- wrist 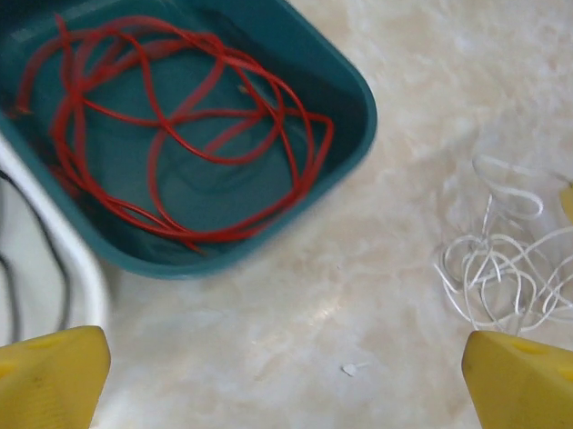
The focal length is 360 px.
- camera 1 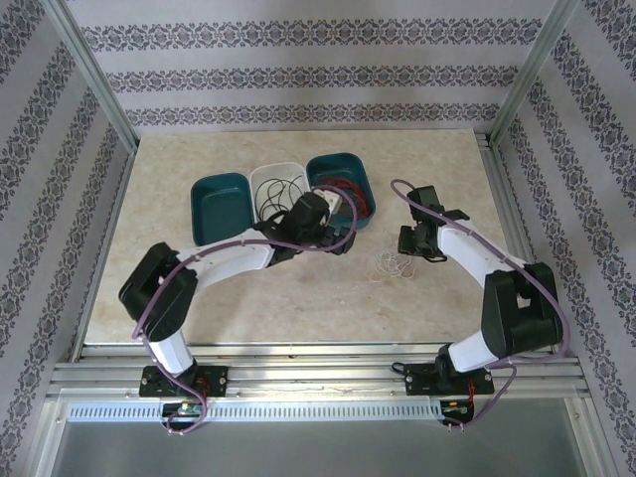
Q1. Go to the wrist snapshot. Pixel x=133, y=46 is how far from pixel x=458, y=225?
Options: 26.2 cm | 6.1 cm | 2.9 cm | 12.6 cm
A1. 26.2 cm

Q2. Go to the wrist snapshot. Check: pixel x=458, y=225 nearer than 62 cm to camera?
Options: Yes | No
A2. Yes

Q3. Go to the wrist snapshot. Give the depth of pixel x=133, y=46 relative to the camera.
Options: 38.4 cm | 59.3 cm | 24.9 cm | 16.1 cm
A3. 24.9 cm

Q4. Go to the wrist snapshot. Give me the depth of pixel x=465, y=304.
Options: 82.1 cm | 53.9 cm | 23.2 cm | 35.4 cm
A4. 23.2 cm

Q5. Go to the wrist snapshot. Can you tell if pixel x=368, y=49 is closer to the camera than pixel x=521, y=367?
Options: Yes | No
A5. No

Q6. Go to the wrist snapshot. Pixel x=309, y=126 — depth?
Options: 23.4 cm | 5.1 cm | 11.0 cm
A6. 23.4 cm

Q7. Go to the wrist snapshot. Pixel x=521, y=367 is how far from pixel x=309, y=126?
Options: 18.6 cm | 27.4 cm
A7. 18.6 cm

